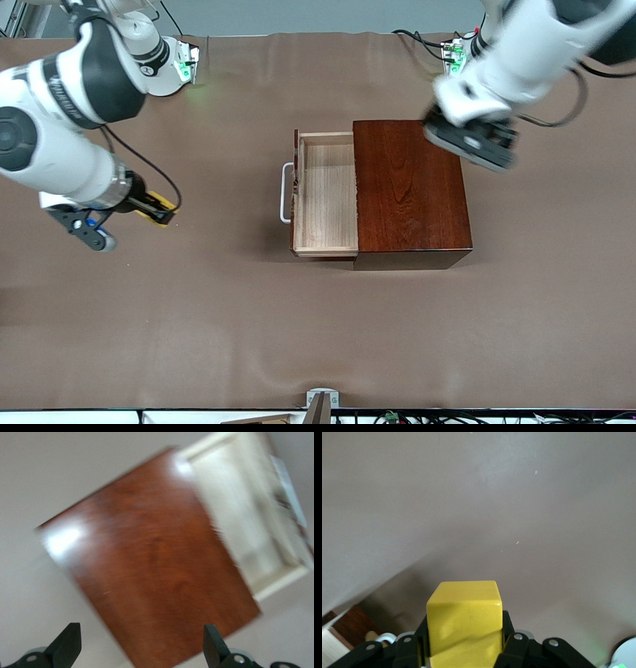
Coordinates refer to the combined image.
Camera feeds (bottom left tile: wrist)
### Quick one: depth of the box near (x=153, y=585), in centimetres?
36.0 cm

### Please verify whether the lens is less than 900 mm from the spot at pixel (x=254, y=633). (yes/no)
yes

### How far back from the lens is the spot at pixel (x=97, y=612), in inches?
14.2 in

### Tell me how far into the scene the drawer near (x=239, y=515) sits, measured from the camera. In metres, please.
0.568 m

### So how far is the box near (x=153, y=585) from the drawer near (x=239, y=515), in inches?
13.7 in

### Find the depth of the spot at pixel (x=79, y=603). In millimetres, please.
577 mm

